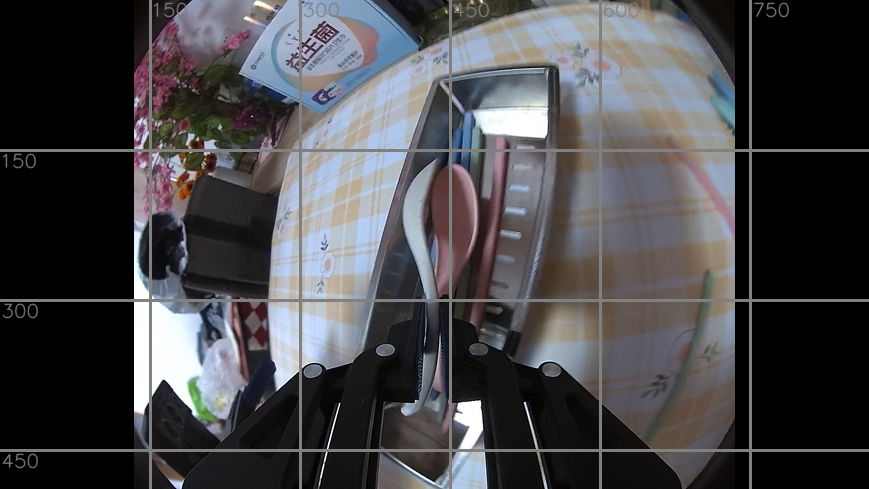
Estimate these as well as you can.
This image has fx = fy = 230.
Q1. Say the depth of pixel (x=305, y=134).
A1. Roughly 37.6 centimeters.

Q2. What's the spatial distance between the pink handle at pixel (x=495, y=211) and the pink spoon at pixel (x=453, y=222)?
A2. The distance is about 3.2 centimeters.

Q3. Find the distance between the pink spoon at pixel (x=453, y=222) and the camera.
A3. Around 13.9 centimeters.

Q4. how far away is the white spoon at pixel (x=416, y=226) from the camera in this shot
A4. That's 12.9 centimeters.

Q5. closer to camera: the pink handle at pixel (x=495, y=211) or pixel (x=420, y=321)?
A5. Pixel (x=420, y=321), it seems.

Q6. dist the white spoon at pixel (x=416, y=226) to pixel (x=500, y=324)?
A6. Approximately 8.0 centimeters.

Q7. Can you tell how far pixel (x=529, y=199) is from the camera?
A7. 13.9 centimeters.

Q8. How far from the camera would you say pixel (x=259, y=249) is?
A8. I'd say 51.7 centimeters.

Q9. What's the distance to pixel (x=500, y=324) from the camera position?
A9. Roughly 13.6 centimeters from the viewpoint.

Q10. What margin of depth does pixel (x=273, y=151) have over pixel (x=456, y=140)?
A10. Looks like 44.3 centimeters.

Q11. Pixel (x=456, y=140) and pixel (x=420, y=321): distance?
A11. Approximately 14.0 centimeters.

